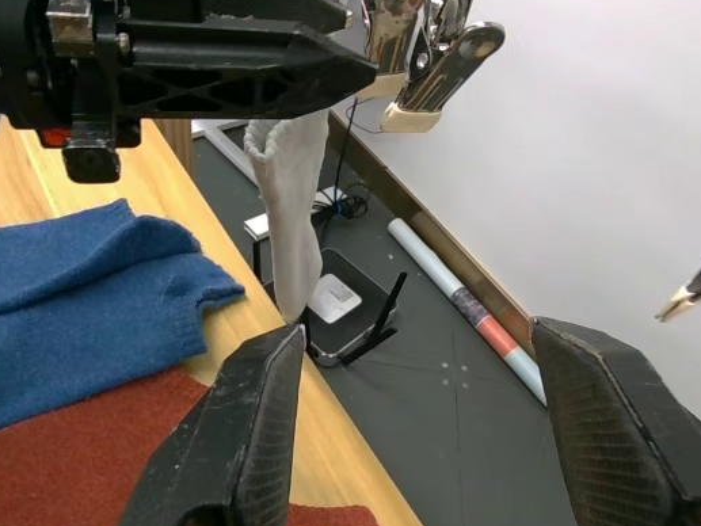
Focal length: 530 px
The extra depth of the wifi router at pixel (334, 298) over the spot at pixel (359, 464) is 0.824 metres.
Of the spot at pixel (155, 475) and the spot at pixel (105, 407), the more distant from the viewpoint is the spot at pixel (105, 407).
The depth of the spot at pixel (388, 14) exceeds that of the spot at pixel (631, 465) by 0.114 metres.
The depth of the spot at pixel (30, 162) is 0.418 metres.
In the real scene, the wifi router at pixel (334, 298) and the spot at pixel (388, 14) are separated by 0.954 metres, point to point.
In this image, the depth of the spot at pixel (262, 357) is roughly 0.081 metres.
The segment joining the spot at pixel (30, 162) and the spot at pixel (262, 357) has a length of 0.420 metres.
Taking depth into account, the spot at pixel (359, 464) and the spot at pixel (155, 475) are 0.248 metres apart.
